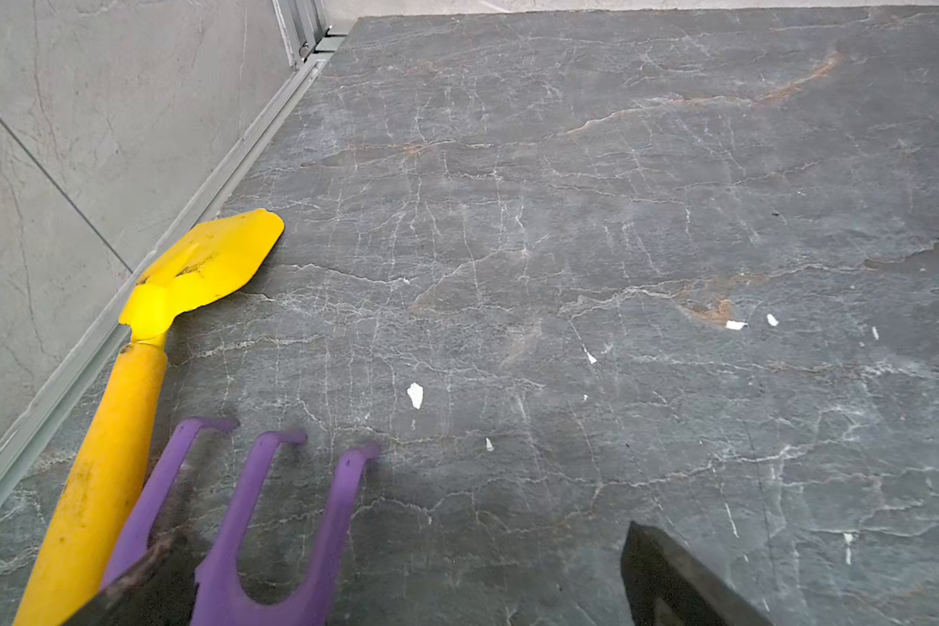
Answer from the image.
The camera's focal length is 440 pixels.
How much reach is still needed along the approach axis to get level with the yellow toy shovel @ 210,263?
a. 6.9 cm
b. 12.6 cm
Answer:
b.
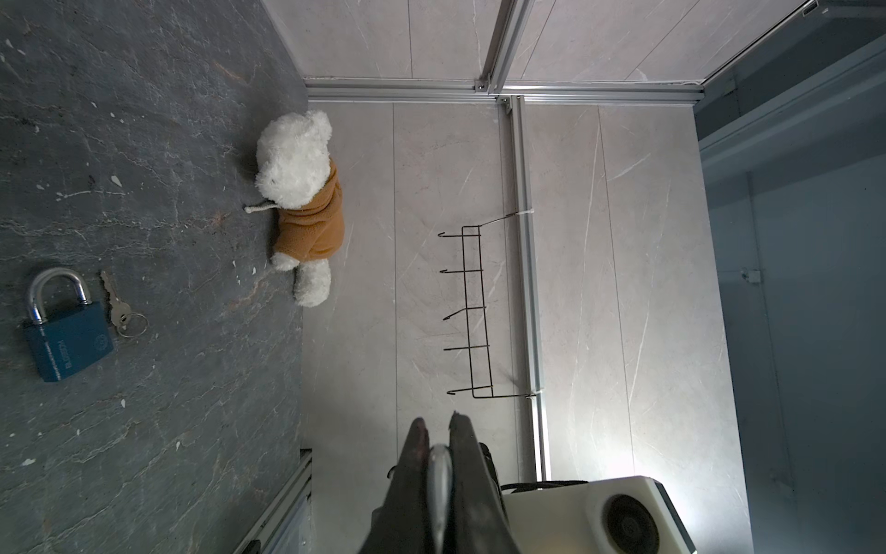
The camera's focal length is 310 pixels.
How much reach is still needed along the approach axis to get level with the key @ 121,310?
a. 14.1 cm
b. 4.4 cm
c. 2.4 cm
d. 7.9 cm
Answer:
a.
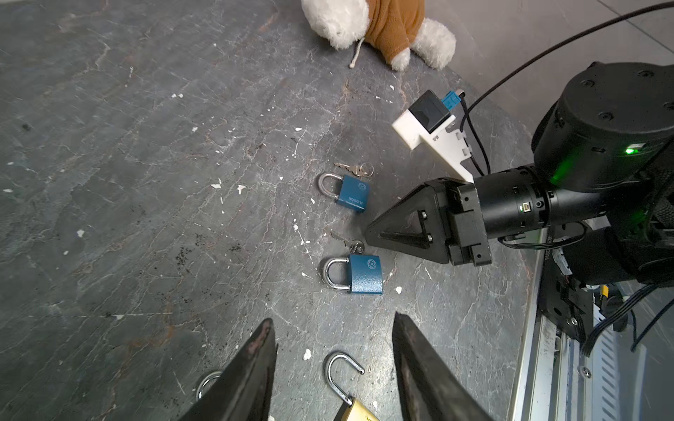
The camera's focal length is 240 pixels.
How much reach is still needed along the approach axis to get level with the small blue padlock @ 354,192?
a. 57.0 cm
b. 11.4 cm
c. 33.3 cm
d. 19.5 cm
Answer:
d.
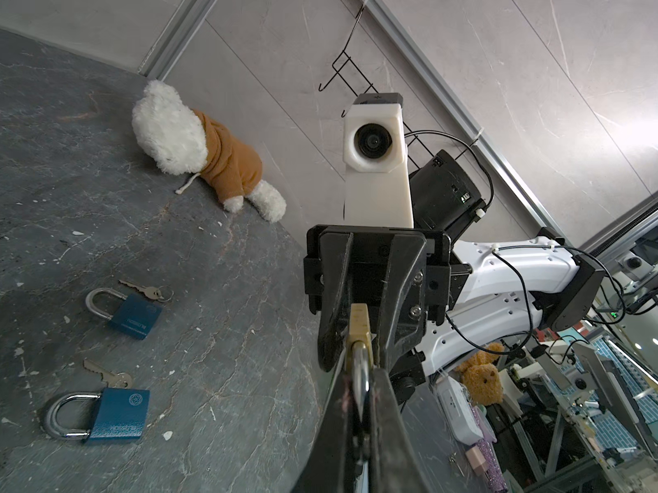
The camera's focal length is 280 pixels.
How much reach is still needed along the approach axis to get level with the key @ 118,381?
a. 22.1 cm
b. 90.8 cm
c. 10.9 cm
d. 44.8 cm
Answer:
c.
